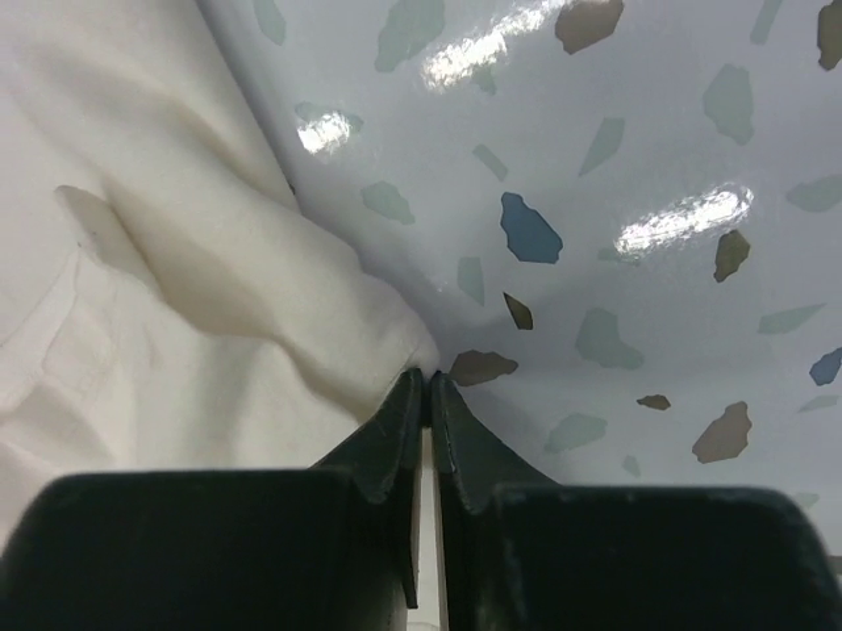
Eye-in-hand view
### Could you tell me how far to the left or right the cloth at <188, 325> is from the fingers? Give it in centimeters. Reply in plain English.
I need to move sideways to line up with the cloth at <188, 325>, and the move is 7.1 cm left.

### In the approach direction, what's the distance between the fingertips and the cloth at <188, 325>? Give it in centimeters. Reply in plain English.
The fingertips would draw level with the cloth at <188, 325> after a forward move of 1.6 cm.

